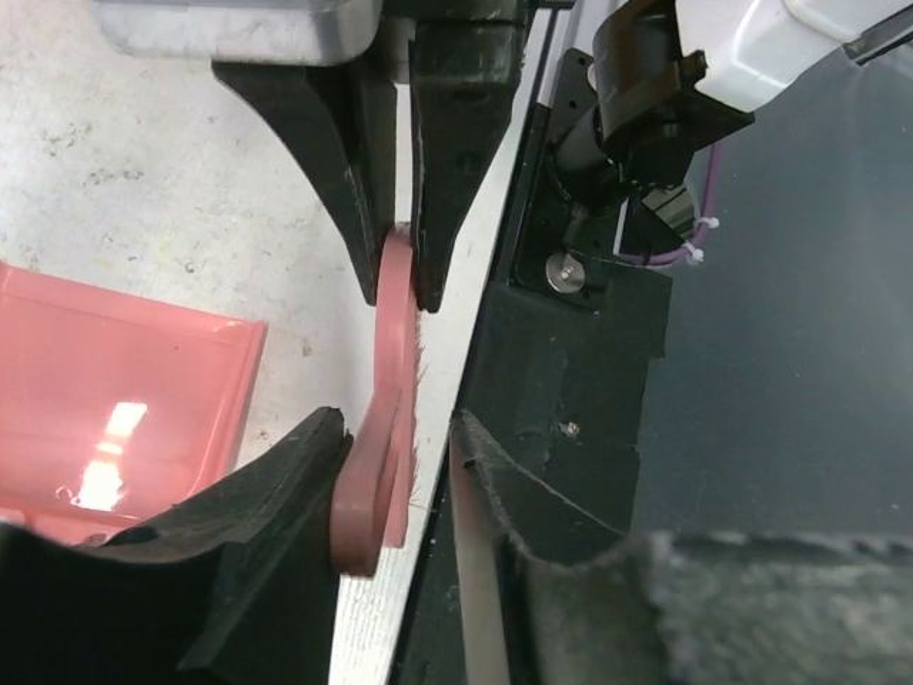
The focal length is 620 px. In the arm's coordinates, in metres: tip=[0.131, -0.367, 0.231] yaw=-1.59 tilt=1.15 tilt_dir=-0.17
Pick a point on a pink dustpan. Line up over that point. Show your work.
Pink dustpan: pixel (86, 407)
Going straight down, the gripper lands at: (291, 464)
Offset right in the picture: about -0.111 m
Offset up in the picture: about 0.027 m
Picture right, in the arm's axes = (cos(yaw), sin(yaw)) = (cos(-1.59), sin(-1.59)) = (-0.019, -1.000)
Picture up, in the arm's axes = (-sin(yaw), cos(yaw)) = (1.000, -0.019)
Move = offset right * picture right + offset up * picture up = -0.111 * (-0.019, -1.000) + 0.027 * (1.000, -0.019) = (0.029, 0.110) m
New position = tip + move = (0.131, -0.367) + (0.029, 0.110) = (0.160, -0.257) m
Length of the move = sqrt(0.029^2 + 0.110^2) = 0.114 m
Lined up already (within 0.02 m)? 0.114 >= 0.02, so no
